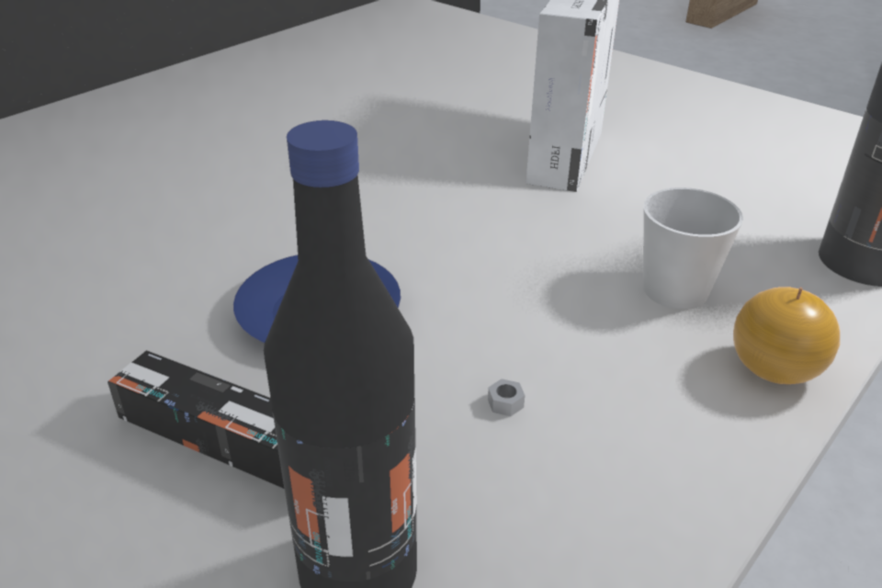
Query: distance from camera to the surface at (x=563, y=549)?
a) 54 cm
b) 29 cm
Result: a
Query: What's the range from the camera to the surface at (x=701, y=14)?
a) 347 cm
b) 613 cm
Result: a
Query: What's the depth to the cup at (x=684, y=255)?
a) 71 cm
b) 35 cm
c) 144 cm
d) 294 cm
Result: a
Query: Would you say the box at (x=199, y=413) or the bottle at (x=342, y=383) is farther from the camera?
a) the box
b) the bottle
Result: a
Query: How far is it from the surface at (x=701, y=14) over to the bottle at (x=342, y=383)?
a) 352 cm
b) 247 cm
c) 502 cm
d) 714 cm
Result: a
Query: How far is the surface at (x=644, y=181) from me, looking through this camera?
a) 95 cm
b) 285 cm
c) 164 cm
d) 494 cm
Result: a
Query: Give me the direct distance from the cup at (x=684, y=255) to the box at (x=199, y=413).
a) 42 cm
b) 63 cm
c) 141 cm
d) 94 cm
Result: a
Query: From the camera, how far is the surface at (x=482, y=580)?
a) 29 cm
b) 52 cm
Result: b
